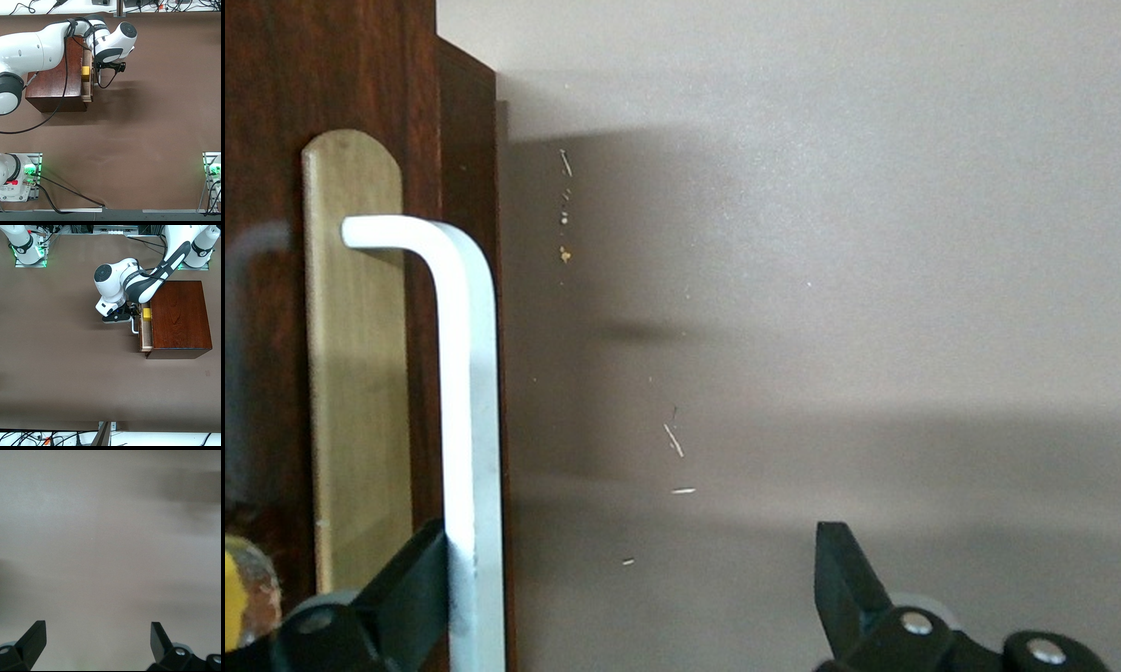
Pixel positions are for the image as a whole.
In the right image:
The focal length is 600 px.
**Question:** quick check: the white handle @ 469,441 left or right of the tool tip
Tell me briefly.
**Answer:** left

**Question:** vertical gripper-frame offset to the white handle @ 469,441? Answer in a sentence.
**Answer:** That's 1.4 inches up, gripper frame.

